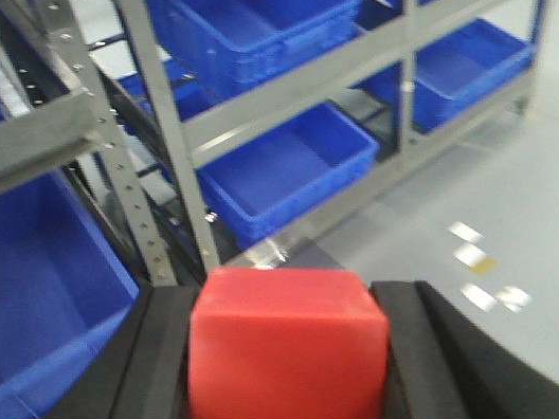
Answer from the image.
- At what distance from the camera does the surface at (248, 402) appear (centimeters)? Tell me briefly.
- The camera is separated from the surface at (248, 402) by 12.4 centimeters.
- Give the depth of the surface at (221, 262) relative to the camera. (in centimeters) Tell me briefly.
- The surface at (221, 262) is at a depth of 120.6 centimeters.
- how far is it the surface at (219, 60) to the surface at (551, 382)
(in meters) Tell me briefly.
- The distance separating the surface at (219, 60) and the surface at (551, 382) is roughly 0.912 meters.
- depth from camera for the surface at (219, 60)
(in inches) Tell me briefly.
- From the viewpoint of this photo, the surface at (219, 60) is 36.6 inches away.
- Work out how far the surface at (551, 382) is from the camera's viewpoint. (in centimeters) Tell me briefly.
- The camera is separated from the surface at (551, 382) by 8.0 centimeters.
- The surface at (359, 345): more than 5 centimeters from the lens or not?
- yes
